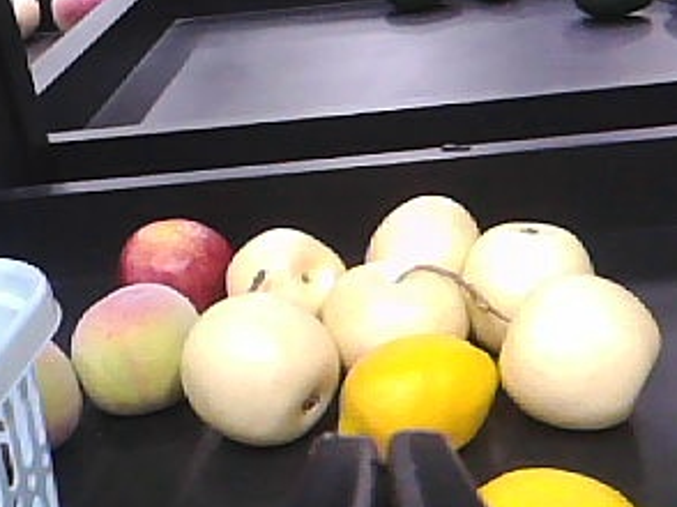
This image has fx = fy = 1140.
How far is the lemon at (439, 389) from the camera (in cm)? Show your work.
True span ≈ 8.0 cm
Edges: (343, 393), (497, 388)
Apparent span = √((497 − 343)² + (393 − 388)²) = 154 px
Distance from the camera = focal length × true span / apparent span = 1140 × 8.0 / 154 = 59.2 cm
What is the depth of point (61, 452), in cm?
64.1
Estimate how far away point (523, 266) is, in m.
0.65
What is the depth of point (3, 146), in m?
0.87
